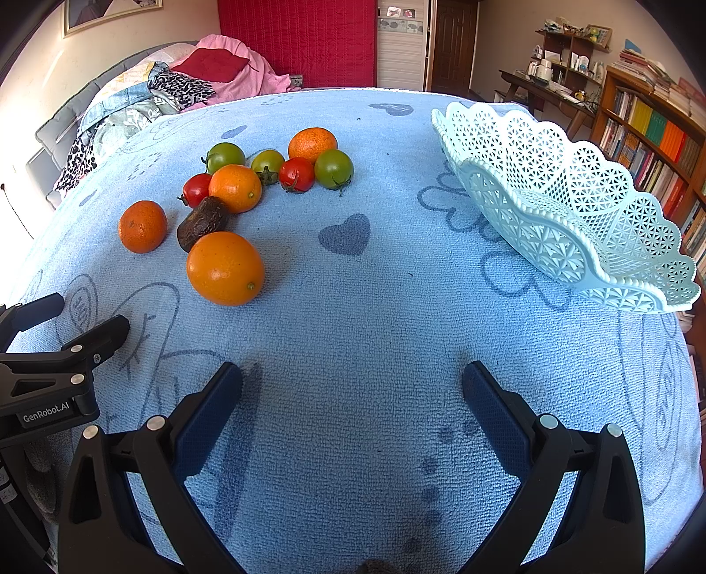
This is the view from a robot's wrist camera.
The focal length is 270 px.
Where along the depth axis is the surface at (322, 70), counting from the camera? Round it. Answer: Depth: 217 cm.
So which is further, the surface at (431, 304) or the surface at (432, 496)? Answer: The more distant is the surface at (431, 304).
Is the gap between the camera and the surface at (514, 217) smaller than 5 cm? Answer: No.
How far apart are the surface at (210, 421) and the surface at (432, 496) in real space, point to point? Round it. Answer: About 9 cm.
